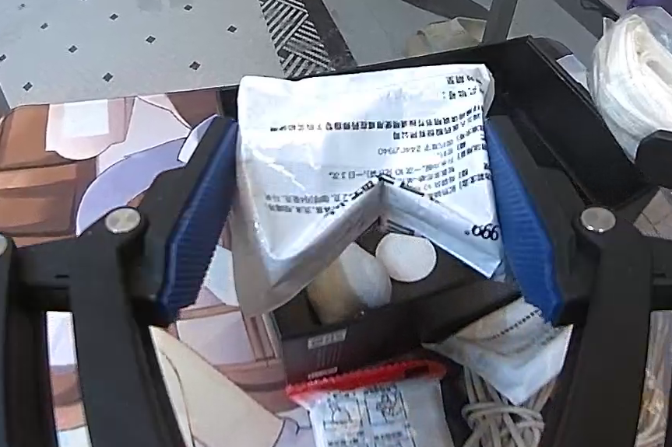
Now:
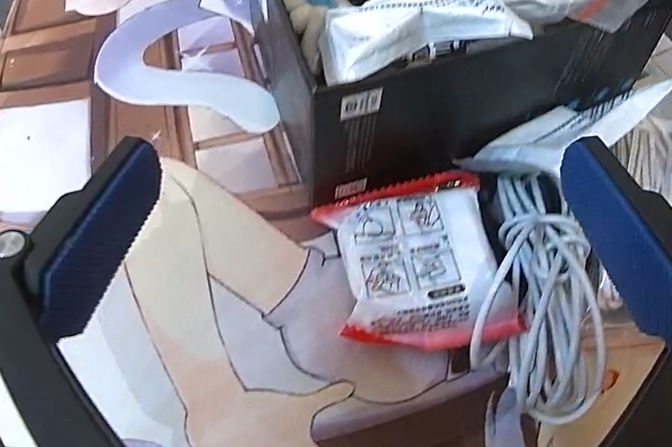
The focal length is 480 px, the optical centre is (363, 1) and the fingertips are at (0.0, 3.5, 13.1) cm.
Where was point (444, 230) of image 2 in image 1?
[407, 420]
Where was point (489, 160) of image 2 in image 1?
[455, 353]
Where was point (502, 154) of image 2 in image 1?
[468, 351]
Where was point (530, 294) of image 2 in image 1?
out of view
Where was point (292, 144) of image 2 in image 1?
[269, 326]
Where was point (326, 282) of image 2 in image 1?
out of view
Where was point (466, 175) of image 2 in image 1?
[432, 361]
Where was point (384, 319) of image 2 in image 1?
out of view
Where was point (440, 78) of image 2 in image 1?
[408, 306]
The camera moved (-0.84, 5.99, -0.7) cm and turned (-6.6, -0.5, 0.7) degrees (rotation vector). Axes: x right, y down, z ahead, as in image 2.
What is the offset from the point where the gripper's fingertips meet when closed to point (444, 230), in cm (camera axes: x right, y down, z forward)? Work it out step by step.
Match in image 1: (407, 420)
Lens distortion: too large to triangulate
Depth ≈ 14.9 cm
Right of the camera ≈ 2.8 cm
Down from the camera ≈ 7.8 cm
From the fingertips = (right, down, depth) - fingertips = (2.8, 7.8, 14.9) - (0.0, 3.5, 13.1) = (2.8, 4.3, 1.8) cm
Between the fingers? no
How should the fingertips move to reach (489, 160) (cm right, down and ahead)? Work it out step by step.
Match in image 1: (455, 353)
Lens distortion: too large to triangulate
Depth ≈ 16.8 cm
Right of the camera ≈ 4.7 cm
Down from the camera ≈ 5.9 cm
From the fingertips = (right, down, depth) - fingertips = (4.7, 5.9, 16.8) - (0.0, 3.5, 13.1) = (4.7, 2.4, 3.7) cm
Between the fingers? no
